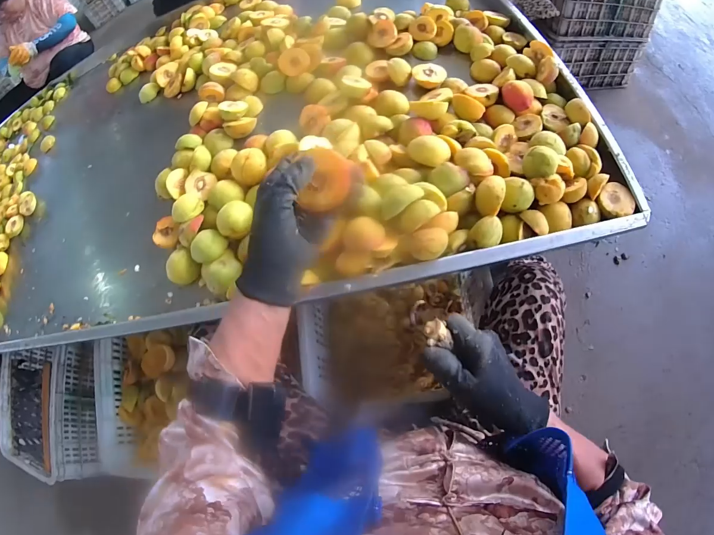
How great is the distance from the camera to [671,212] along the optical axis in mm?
931

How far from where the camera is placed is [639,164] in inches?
39.86

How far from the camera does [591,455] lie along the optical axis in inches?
11.27

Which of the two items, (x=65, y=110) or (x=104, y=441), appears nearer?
(x=104, y=441)

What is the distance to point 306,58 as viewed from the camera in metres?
0.652

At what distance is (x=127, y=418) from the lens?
0.701 meters

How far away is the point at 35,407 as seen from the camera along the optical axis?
67.2cm

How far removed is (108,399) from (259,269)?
2.110ft

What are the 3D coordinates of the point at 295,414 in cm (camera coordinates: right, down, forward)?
(-8.8, 21.3, 49.3)

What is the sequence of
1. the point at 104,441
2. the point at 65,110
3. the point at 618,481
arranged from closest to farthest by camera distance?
the point at 618,481 → the point at 104,441 → the point at 65,110

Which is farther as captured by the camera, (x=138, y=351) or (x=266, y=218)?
(x=138, y=351)

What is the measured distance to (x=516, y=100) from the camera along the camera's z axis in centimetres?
56.6

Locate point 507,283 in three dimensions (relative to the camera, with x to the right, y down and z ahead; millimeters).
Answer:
(225, 24, 517)

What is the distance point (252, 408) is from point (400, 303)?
21.59 inches

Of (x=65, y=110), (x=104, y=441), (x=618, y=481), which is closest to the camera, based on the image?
(x=618, y=481)

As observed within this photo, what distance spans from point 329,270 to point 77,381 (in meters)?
0.870

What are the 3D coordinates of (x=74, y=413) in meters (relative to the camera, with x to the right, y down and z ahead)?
(-0.792, 0.413, 0.738)

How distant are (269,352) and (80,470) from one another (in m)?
0.872

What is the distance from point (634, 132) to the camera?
114.8 centimetres

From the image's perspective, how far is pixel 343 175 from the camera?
1.217 ft

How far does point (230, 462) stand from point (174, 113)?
0.784 meters

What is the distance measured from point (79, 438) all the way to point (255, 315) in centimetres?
90.2
